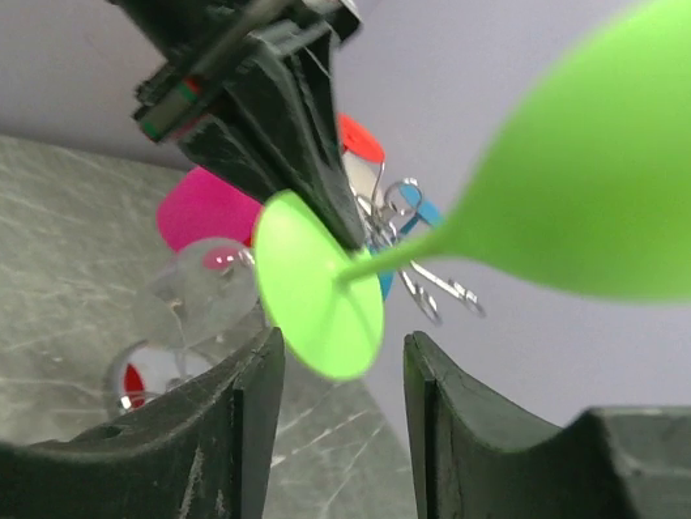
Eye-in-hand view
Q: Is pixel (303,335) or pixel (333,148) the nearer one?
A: Pixel (303,335) is nearer the lens.
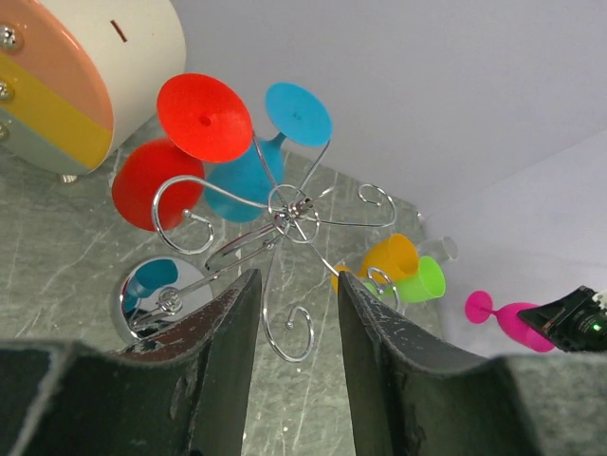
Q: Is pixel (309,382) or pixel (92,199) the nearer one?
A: Pixel (92,199) is nearer the lens.
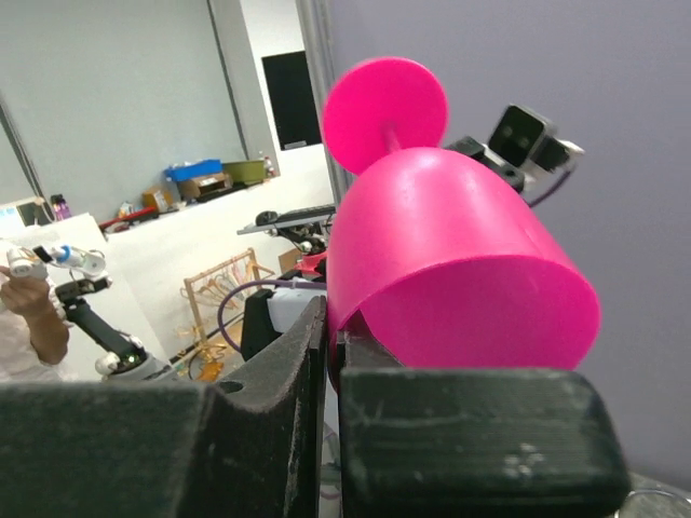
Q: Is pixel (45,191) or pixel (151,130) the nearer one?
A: Pixel (45,191) is nearer the lens.
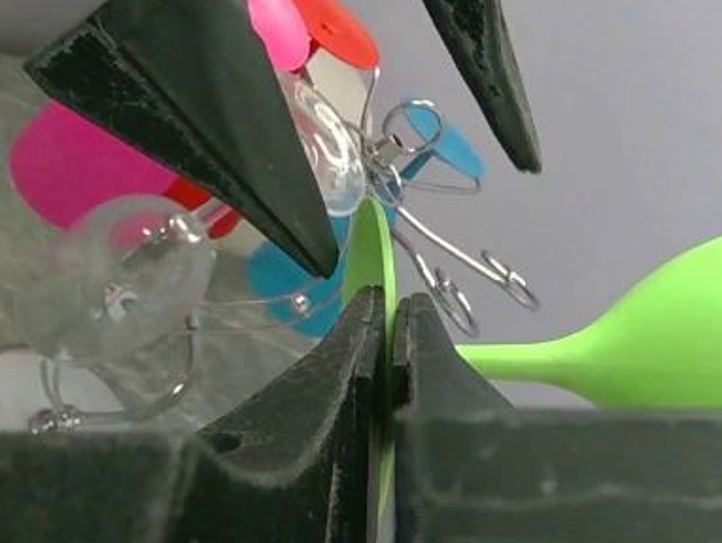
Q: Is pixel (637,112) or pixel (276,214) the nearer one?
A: Pixel (276,214) is nearer the lens.
